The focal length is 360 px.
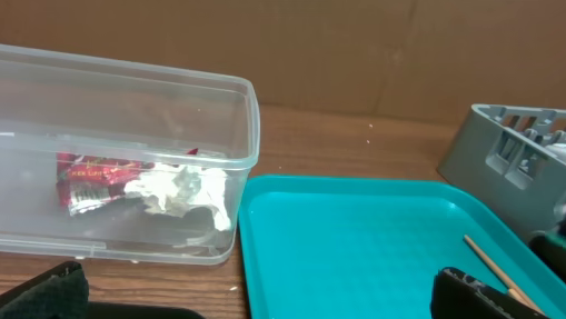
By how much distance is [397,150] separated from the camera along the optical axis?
0.573 meters

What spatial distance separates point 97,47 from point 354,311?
1.665ft

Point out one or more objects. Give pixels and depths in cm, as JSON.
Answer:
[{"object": "wrapper", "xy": [93, 180], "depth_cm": 25.6}]

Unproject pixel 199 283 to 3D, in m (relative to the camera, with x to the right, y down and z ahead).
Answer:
(-0.067, 0.100, 0.286)

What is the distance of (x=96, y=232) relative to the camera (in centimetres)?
28.3

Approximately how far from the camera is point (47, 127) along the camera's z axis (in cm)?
40.1

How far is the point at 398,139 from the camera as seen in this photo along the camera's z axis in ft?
1.991

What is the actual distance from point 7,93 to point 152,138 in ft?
0.529

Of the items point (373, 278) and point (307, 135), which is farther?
point (307, 135)

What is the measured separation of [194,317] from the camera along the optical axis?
0.213m

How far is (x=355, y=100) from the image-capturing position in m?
0.647

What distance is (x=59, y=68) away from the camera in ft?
1.205

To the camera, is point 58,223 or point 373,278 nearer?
point 58,223

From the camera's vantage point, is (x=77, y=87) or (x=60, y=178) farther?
(x=77, y=87)

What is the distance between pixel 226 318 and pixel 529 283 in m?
0.300

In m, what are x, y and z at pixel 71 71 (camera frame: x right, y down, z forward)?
(-0.227, -0.094, 0.371)

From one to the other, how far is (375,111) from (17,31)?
1.936 ft

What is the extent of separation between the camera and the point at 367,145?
0.567m
